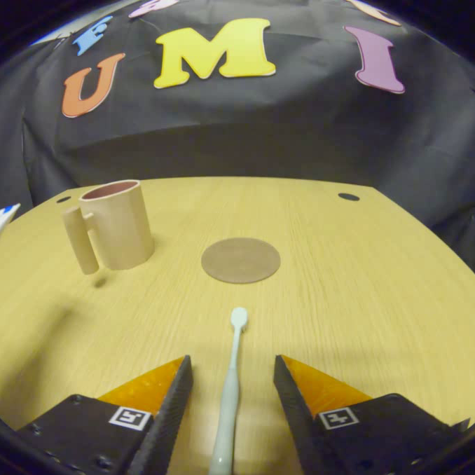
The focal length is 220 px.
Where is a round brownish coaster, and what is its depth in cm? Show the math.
Location: (242, 260)
Edge pixels: (201, 260), (279, 260)
Span in the image = 279 - 201 = 78 px
Actual span ≈ 9.4 cm
Distance = focal length · actual span / span in the image = 220 · 9.4 / 78 = 26.5 cm
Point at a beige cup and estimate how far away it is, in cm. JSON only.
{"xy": [108, 214], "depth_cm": 20.4}
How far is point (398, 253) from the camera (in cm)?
28.1
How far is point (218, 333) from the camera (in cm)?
17.7
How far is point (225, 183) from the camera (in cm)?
57.4
